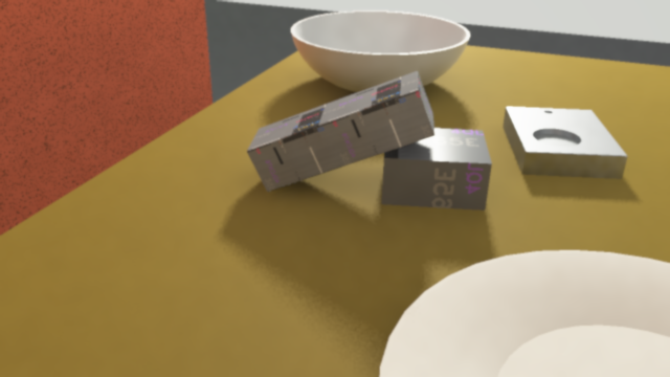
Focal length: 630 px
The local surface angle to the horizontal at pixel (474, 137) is 0 degrees.
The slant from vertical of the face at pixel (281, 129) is 67 degrees.
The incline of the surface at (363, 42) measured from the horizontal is 49 degrees.
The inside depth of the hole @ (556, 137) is 0.2 inches.
